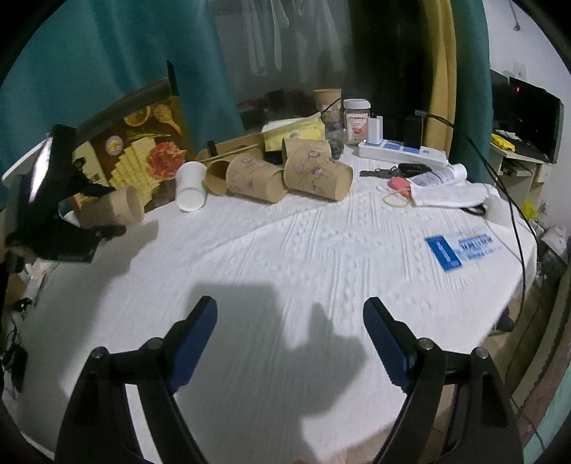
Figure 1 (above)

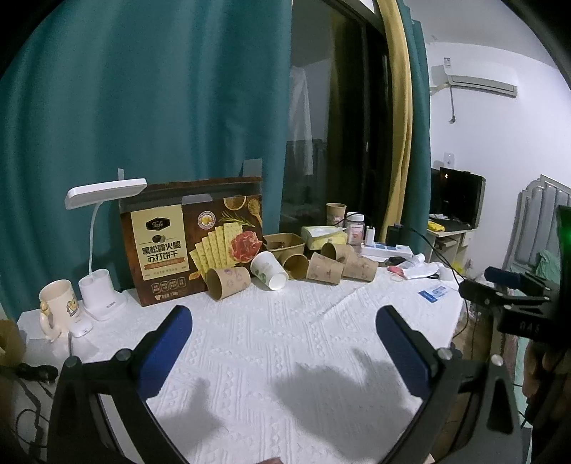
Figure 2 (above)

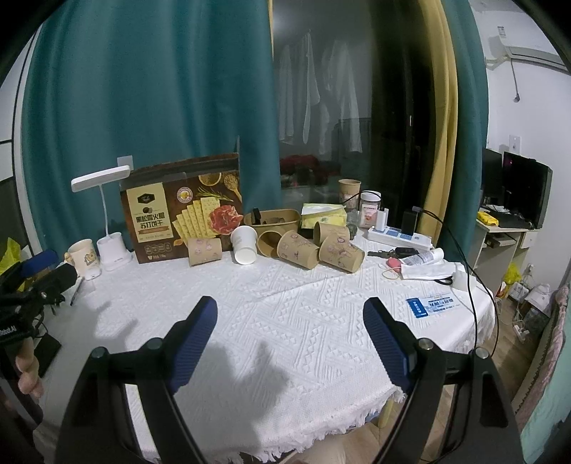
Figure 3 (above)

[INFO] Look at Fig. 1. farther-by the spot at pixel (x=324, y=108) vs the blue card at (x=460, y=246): 251 mm
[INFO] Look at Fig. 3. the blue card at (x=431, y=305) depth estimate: 354 mm
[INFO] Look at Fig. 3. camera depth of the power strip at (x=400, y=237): 565 mm
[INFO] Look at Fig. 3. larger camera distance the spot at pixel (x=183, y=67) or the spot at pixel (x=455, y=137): the spot at pixel (x=455, y=137)
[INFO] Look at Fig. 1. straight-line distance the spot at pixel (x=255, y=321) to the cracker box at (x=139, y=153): 399 mm
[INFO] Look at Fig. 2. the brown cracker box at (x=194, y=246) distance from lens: 462 mm
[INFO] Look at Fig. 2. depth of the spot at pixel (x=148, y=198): 372 mm
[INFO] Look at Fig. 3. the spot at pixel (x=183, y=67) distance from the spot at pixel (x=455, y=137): 1119 mm
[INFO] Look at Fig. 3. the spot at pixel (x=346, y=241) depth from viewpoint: 488 mm
